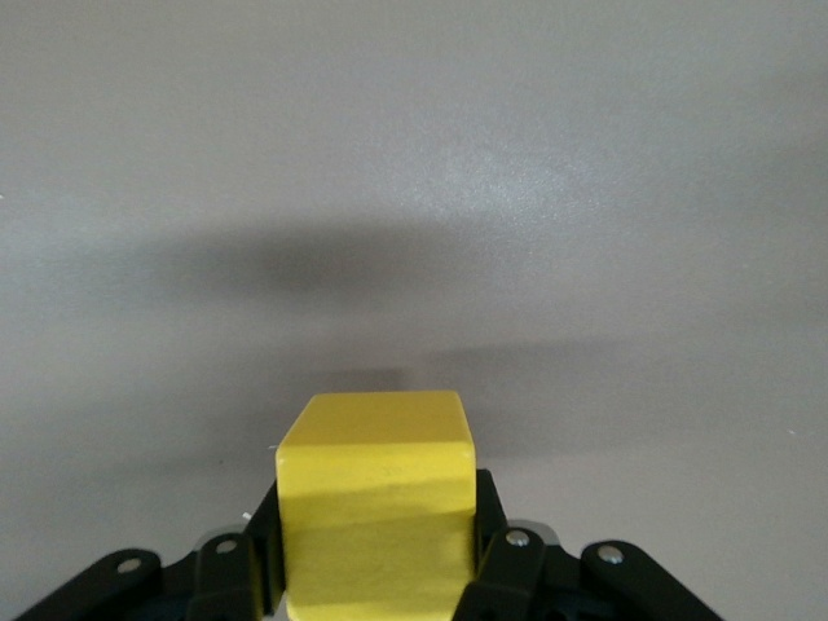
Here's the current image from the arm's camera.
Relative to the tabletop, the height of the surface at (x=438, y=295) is 0.0 centimeters.
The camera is 21.4 centimeters above the tabletop.
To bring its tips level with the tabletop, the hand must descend 6.2 centimeters.
